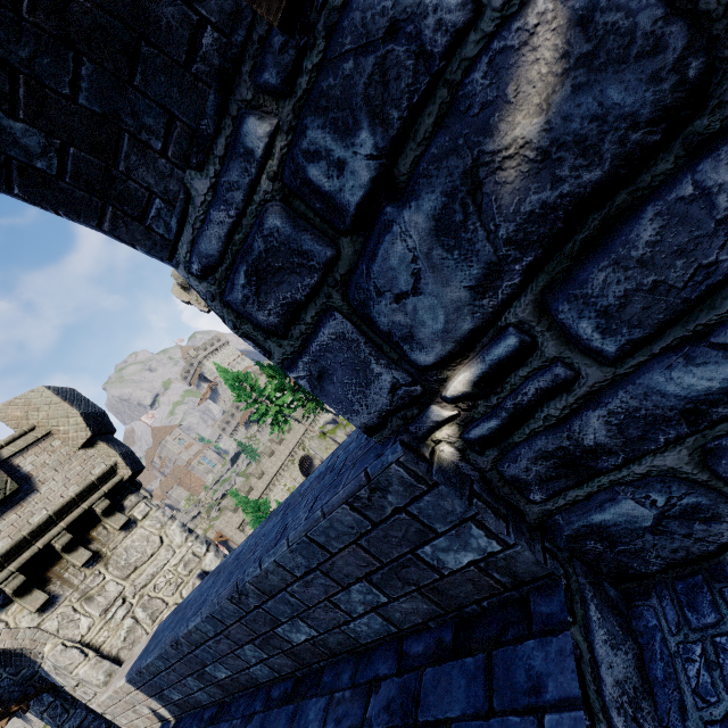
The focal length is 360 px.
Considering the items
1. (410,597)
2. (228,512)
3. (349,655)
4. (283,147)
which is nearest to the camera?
(283,147)

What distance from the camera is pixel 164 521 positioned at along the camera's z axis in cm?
988

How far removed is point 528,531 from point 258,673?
3.39 m

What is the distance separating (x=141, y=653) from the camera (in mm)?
5723

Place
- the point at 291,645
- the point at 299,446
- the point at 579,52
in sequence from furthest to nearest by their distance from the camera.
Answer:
the point at 299,446 > the point at 291,645 > the point at 579,52

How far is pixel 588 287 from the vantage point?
1294 mm

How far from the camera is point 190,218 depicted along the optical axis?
1.64 metres

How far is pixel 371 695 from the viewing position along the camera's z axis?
2.35 metres

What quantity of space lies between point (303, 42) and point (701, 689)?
2.85 meters

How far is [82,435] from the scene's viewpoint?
9414 mm

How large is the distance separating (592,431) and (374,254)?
1183 millimetres

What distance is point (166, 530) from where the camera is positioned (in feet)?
32.1

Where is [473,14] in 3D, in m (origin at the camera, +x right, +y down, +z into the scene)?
(0.32, -1.01, 1.05)

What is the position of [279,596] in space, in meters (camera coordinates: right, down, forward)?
(-0.63, 1.73, 2.70)

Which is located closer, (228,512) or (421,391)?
(421,391)

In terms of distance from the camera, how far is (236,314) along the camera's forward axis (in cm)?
182

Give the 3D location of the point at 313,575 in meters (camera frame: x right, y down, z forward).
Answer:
(-0.34, 1.40, 2.41)

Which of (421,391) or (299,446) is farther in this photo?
(299,446)

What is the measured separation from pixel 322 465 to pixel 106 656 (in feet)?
28.4

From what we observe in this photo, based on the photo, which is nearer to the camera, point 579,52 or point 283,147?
point 579,52

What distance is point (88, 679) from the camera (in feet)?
23.8

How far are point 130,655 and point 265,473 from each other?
159 feet

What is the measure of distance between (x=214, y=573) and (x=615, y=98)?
5.54 m
